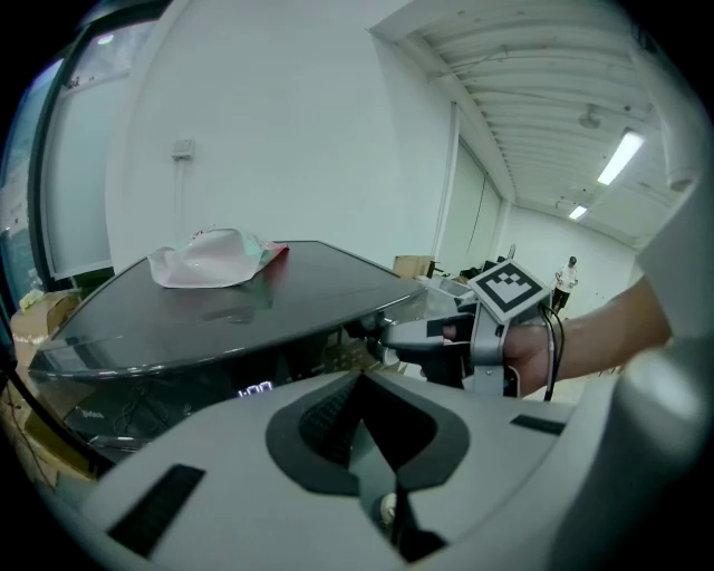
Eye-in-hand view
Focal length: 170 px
So how far is point [298, 340] from point [482, 249]?
[A] 6.51 metres
[B] 4.34 metres
[C] 9.76 metres
[B]

how far between point [238, 192] and point [426, 199]
[A] 1.41 metres
[B] 0.97 metres
[C] 2.05 metres
[D] 0.66 metres
[A]

Between point [298, 340] and point [482, 249], what's closest to the camera?
[A] point [298, 340]
[B] point [482, 249]
[A]

how far behind point [426, 199], depth-wise, is point [442, 222]?
[A] 0.11 metres
[B] 0.23 metres
[B]

Which is nearer to the camera, would you say: point [447, 243] or point [238, 192]?
[A] point [238, 192]
[B] point [447, 243]
[A]

Under 4 metres from the camera, point [446, 245]?
[A] Yes
[B] No
[A]

